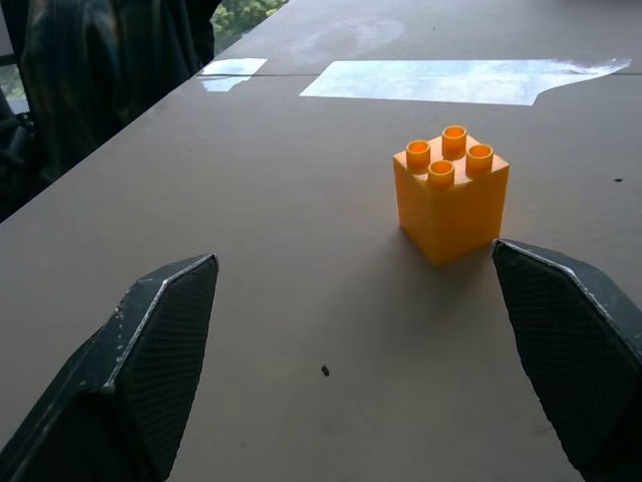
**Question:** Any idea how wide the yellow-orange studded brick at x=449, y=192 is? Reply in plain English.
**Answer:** I'd estimate 53 mm.

